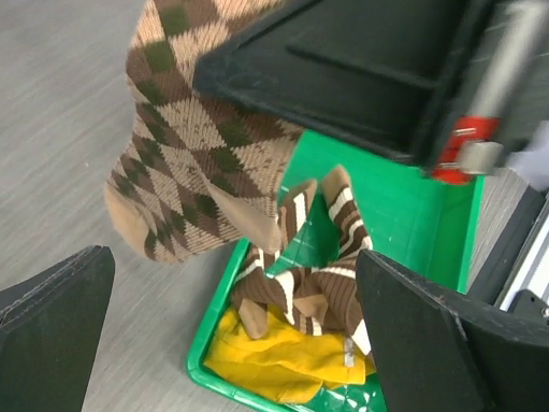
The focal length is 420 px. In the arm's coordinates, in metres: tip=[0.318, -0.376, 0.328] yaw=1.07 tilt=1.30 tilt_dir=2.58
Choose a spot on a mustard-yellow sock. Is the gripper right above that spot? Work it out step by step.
Mustard-yellow sock: at (275, 359)
Spot straight below the gripper: (179, 345)
Error right in the image ≈ 0.092 m
Error up in the image ≈ -0.016 m
Image right, in the arm's axes = (cos(yaw), sin(yaw)) = (cos(1.07), sin(1.07)) = (0.480, 0.877)
Image up, in the arm's axes = (-sin(yaw), cos(yaw)) = (-0.877, 0.480)
Move = error right × image right + error up × image up = 0.092 × (0.480, 0.877) + (-0.016) × (-0.877, 0.480) = (0.058, 0.073) m
New position = tip + move = (0.318, -0.376) + (0.058, 0.073) = (0.376, -0.303) m
Length of the move = √(0.058² + 0.073²) = 0.093 m
Lined up (within 0.02 m)? 0.093 ≥ 0.02, so no
